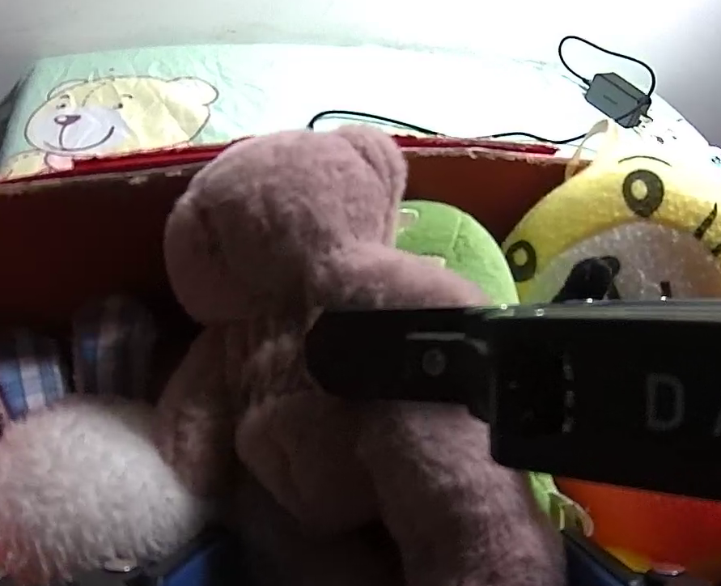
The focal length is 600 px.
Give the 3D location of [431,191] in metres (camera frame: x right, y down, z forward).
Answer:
(0.026, -0.039, 0.225)

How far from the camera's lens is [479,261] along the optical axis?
0.18 metres

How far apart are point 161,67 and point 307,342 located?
1.514ft

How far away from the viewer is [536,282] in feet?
0.67

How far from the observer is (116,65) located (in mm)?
487

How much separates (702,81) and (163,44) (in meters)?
0.75

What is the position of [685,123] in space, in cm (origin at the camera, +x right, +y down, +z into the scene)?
(42.6, -24.4, 70.3)

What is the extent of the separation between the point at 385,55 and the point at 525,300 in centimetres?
46.6

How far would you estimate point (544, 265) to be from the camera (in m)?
0.20

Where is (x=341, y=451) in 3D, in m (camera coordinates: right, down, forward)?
(-0.004, 0.033, 0.122)

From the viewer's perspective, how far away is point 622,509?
178 mm

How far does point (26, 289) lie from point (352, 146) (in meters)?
0.12

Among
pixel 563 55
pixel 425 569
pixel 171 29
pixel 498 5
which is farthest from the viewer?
pixel 563 55

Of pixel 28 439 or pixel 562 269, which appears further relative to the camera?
pixel 562 269

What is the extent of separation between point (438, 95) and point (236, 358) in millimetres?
475

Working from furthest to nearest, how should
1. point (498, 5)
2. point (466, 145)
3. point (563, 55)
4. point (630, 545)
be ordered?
point (563, 55)
point (498, 5)
point (466, 145)
point (630, 545)

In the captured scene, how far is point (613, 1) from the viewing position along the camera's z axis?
0.64 meters

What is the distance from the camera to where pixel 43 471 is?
12.0 centimetres

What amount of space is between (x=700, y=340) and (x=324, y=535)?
10.1cm

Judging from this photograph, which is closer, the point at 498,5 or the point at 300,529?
the point at 300,529

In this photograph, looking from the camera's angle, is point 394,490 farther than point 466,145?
No

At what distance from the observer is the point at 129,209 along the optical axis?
0.592 feet

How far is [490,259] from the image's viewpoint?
0.602ft
